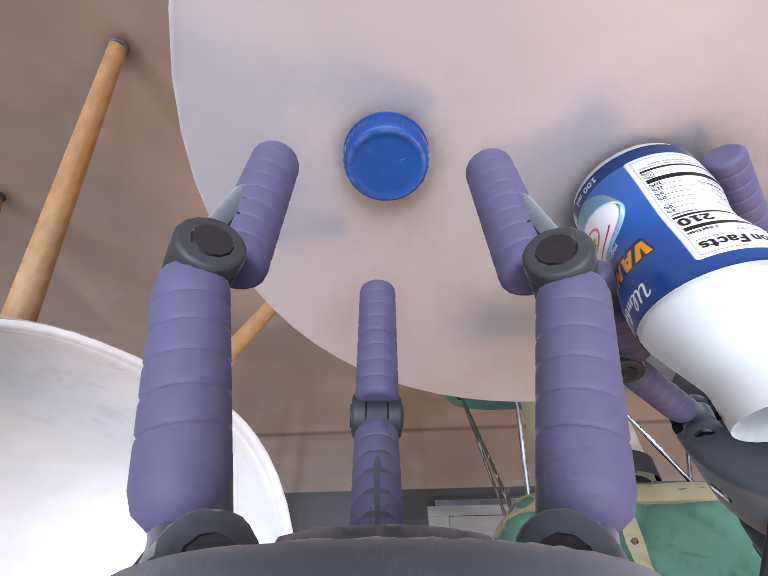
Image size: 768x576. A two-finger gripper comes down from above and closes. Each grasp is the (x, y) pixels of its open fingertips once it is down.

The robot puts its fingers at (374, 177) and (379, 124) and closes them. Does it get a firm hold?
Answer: No

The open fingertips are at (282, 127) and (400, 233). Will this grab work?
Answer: No

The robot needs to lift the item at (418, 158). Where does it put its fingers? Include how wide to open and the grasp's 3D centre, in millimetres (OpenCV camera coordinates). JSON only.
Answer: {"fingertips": [[316, 155], [456, 152]], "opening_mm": 55, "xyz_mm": [1, -52, 159]}

